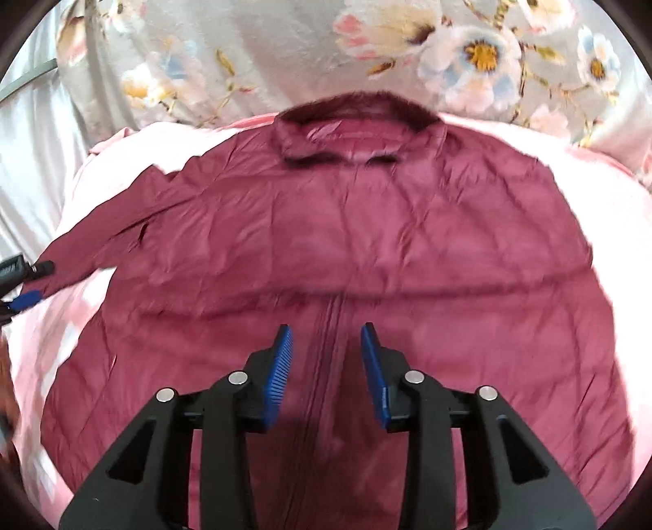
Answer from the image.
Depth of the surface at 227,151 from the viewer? 12.8 in.
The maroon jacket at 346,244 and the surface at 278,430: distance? 5.2 in.
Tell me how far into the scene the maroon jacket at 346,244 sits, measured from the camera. 7.3 in.
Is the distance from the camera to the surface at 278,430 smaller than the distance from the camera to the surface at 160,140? Yes.
